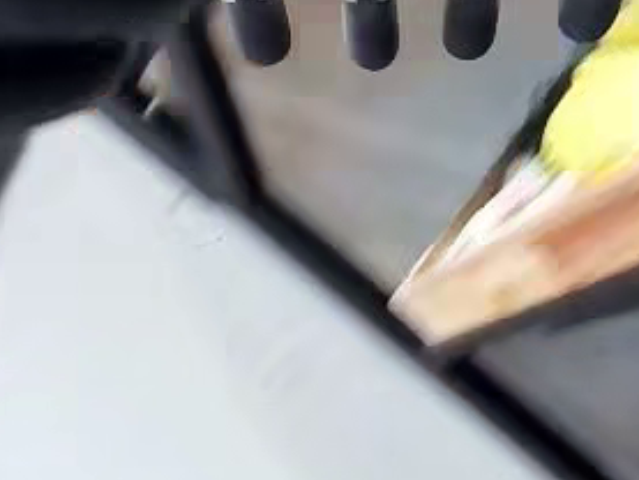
Q1. distance camera the spot at (296,395)
Give it in centimetres.
A1. about 69.4 cm

Q2. distance camera the spot at (40,118)
Give it in centimetres.
A2. about 9.6 cm

Q3. distance camera the spot at (8,118)
Give it in centimetres.
A3. about 9.3 cm

Q4. distance camera the spot at (128,467)
Give it in centimetres.
A4. about 62.4 cm

Q5. distance camera the spot at (238,1)
Give it in centimetres.
A5. about 15.6 cm

Q6. distance camera the spot at (132,428)
Give it in centimetres.
A6. about 63.9 cm

Q7. Using depth, how far is the spot at (8,118) from the spot at (296,395) in centimetres?
A7. about 62.3 cm

